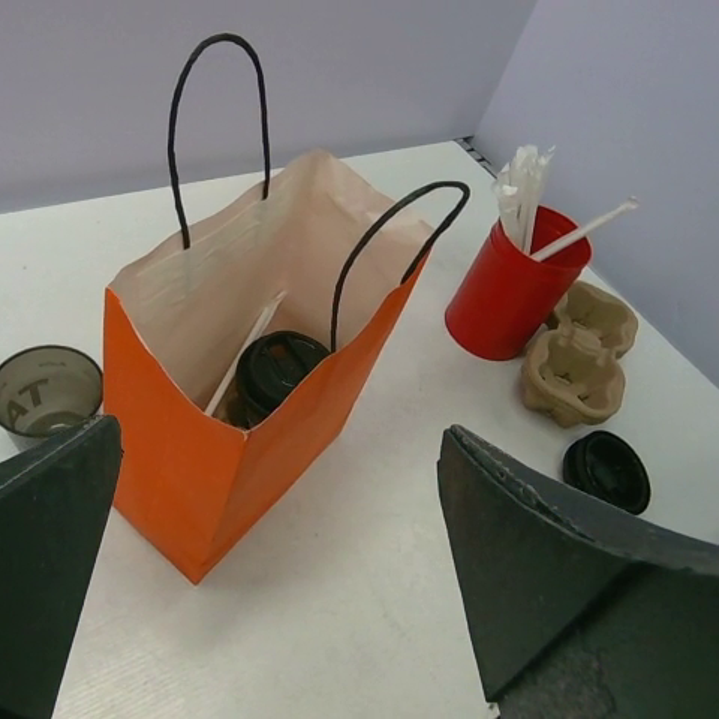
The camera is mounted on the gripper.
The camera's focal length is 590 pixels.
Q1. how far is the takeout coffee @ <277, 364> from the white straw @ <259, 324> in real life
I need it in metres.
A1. 0.048 m

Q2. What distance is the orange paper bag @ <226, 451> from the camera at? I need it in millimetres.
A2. 294 mm

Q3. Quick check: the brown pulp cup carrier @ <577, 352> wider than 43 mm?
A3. yes

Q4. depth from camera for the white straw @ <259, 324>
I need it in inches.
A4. 20.3 in

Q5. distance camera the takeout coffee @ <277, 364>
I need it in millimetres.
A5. 486 mm

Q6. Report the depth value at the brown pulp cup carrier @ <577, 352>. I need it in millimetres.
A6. 665 mm

